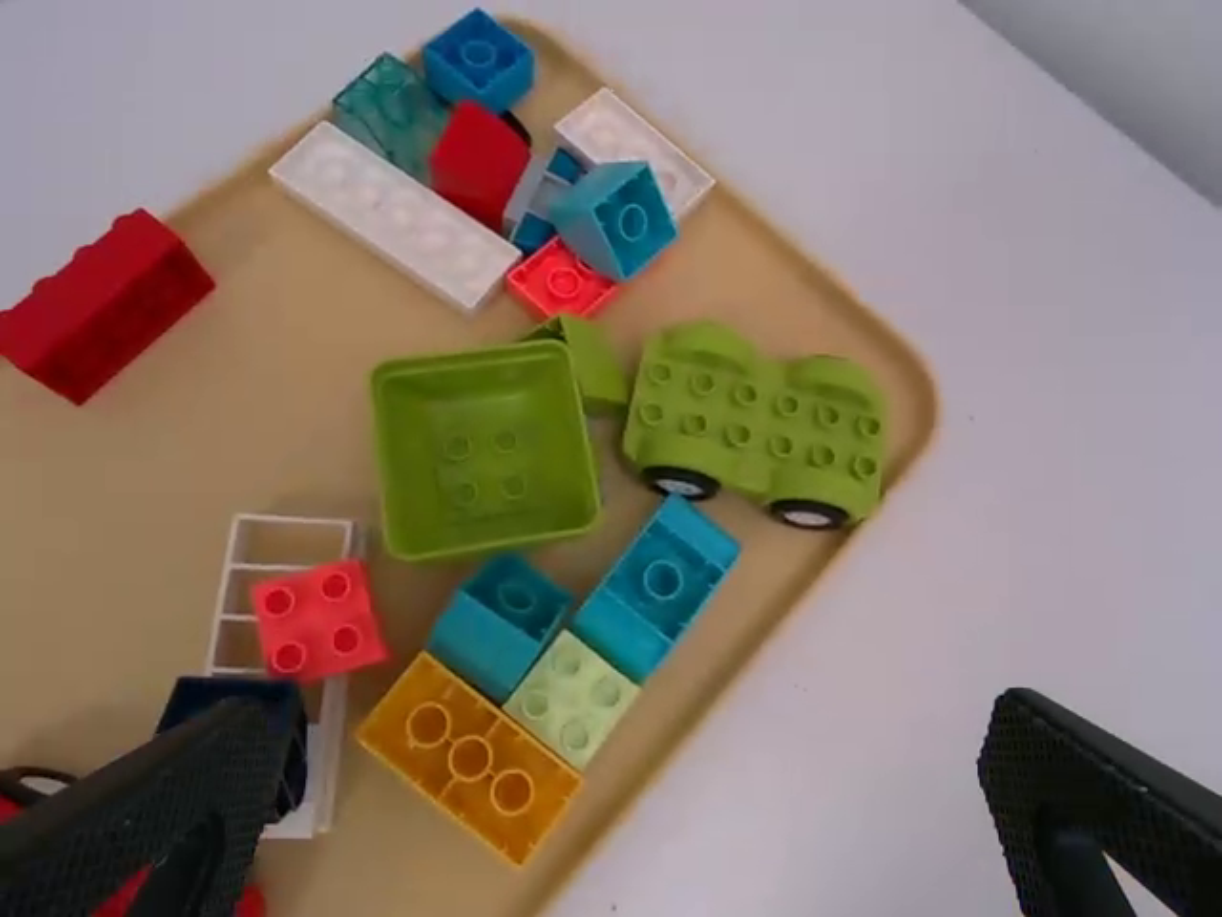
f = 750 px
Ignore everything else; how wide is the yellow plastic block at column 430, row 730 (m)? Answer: Somewhere near 0.032 m.
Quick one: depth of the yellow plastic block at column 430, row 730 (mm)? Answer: Maybe 227 mm.
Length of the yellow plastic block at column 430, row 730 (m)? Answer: Estimated 0.064 m.
